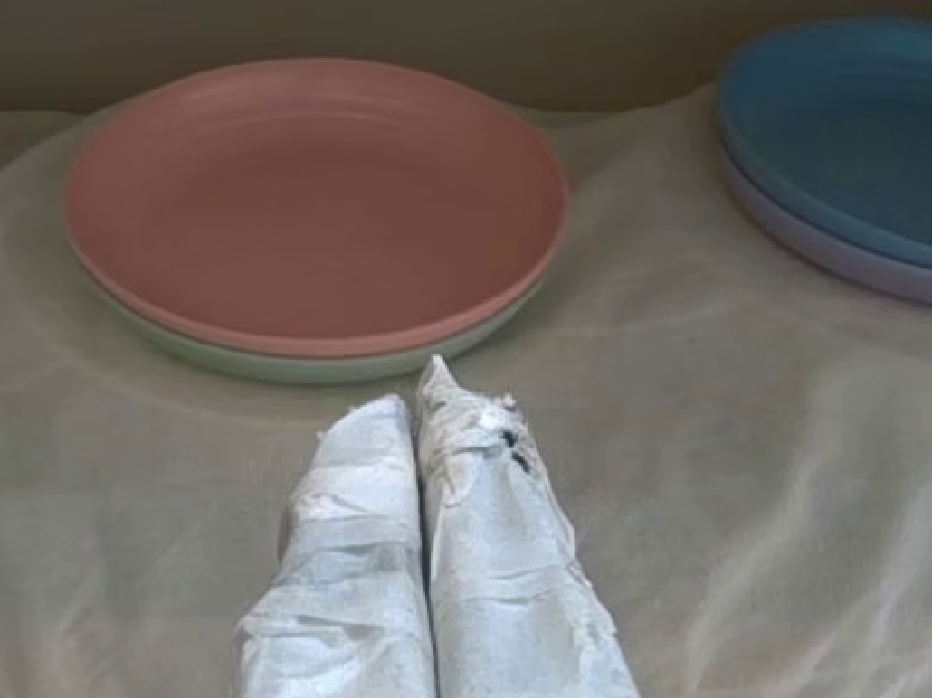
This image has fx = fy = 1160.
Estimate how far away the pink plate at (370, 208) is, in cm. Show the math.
Actual span: about 18.9 cm
Endpoints: (67, 208), (565, 208)
Span in pixels = 565 - 67 = 498 px
Distance from the camera = focal length * actual span / span in pixels = 1160 * 18.9 / 498 = 44.0 cm
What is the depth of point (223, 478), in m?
0.399
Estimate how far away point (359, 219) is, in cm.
47.5
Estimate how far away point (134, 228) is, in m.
0.459
